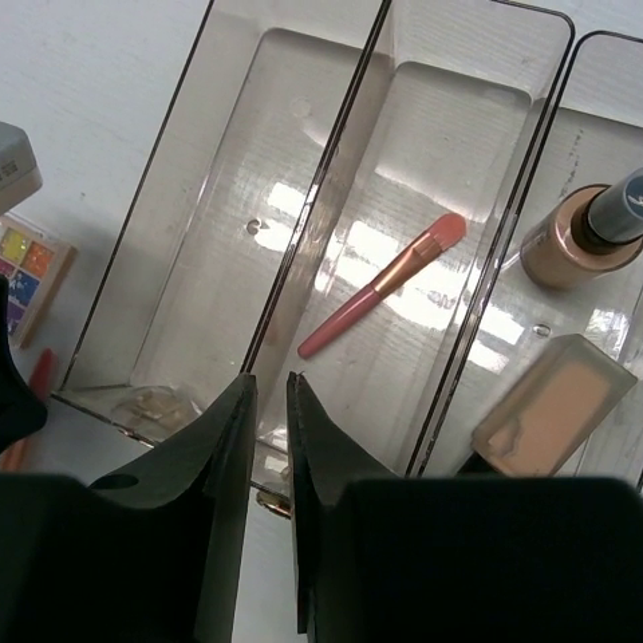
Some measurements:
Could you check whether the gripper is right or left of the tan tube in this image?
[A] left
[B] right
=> A
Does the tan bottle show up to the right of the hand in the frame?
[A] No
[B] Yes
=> B
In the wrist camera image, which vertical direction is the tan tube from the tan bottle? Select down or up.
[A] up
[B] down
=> B
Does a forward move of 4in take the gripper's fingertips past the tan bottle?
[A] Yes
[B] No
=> A
